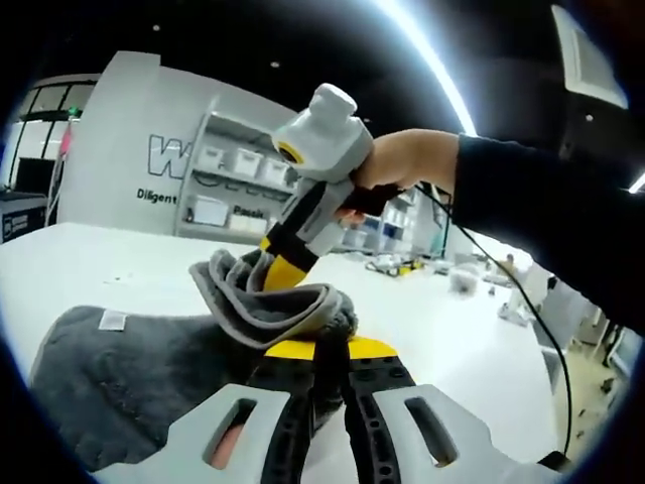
depth to the spot at pixel (242, 207):
262 cm
the spot at pixel (269, 185) z distance from camera:
212 cm
front-most of the spot at pixel (431, 90), the spot at pixel (499, 314):
The spot at pixel (499, 314)
the spot at pixel (211, 96) depth:
197 cm
